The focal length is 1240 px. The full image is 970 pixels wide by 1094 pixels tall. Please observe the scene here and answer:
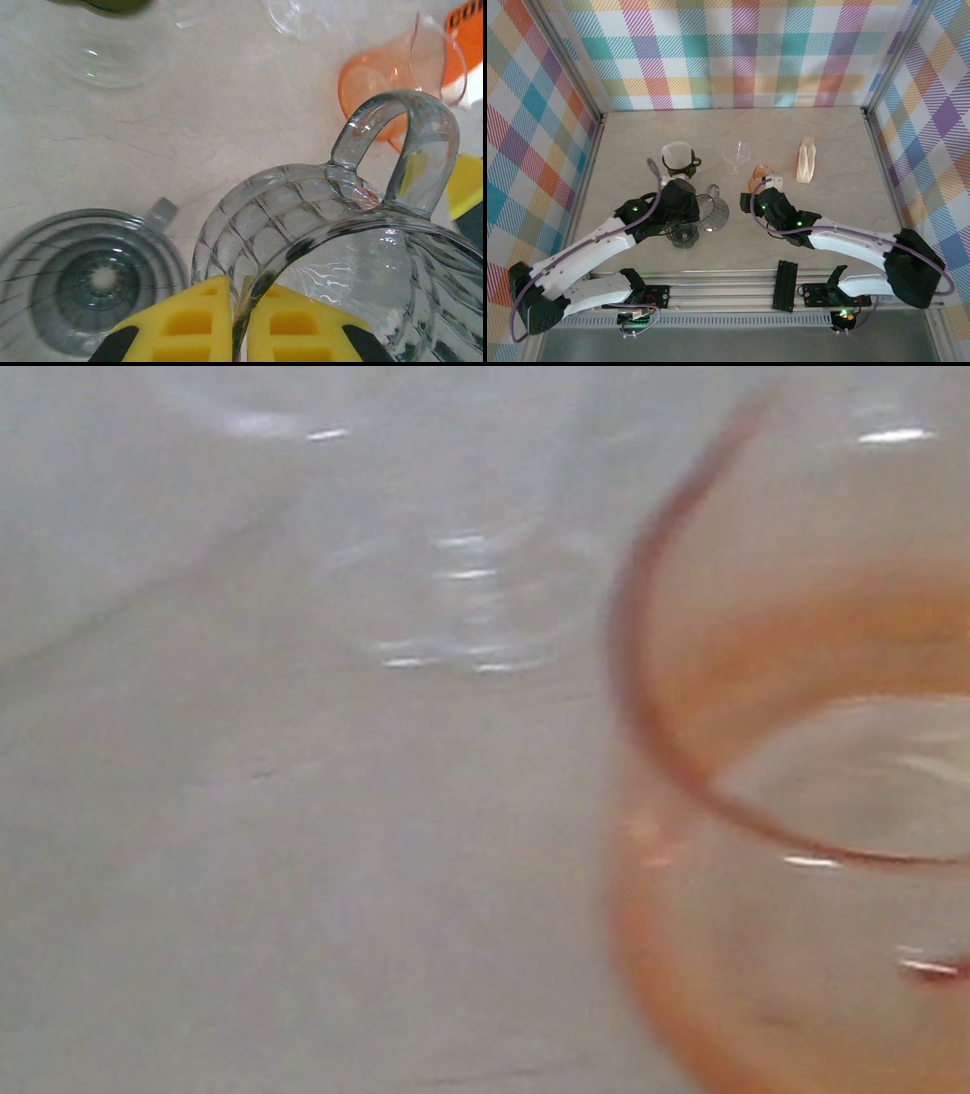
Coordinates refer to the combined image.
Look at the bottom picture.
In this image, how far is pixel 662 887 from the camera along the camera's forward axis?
240mm

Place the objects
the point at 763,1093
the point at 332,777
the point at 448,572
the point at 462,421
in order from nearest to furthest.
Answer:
the point at 763,1093 < the point at 332,777 < the point at 448,572 < the point at 462,421

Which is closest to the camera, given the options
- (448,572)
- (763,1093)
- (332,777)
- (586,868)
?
(763,1093)

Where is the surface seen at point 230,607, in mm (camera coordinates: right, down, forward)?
(-65, -31, 317)

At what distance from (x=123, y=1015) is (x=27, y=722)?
0.095 metres

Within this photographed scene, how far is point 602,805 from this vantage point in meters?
0.256

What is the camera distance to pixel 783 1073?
0.210 m

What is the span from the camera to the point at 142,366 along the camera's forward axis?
1.261ft

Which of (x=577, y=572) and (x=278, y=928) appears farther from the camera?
(x=577, y=572)

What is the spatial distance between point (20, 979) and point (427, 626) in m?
0.124

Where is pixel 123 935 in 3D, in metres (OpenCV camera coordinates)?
(-0.081, 0.046, 0.270)

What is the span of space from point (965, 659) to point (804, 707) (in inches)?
1.23

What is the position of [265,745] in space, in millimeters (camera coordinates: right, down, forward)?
(-52, 4, 289)

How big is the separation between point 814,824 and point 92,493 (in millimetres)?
229

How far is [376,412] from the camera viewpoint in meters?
0.341

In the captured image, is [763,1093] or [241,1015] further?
[241,1015]

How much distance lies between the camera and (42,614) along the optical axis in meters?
0.336

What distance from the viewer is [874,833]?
23.6 centimetres

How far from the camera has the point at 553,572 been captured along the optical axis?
291mm

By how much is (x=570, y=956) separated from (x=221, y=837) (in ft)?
0.288

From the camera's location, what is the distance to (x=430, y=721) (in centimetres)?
28.0

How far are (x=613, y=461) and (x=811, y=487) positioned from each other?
0.302 feet

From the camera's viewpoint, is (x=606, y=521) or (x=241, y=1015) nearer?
(x=241, y=1015)
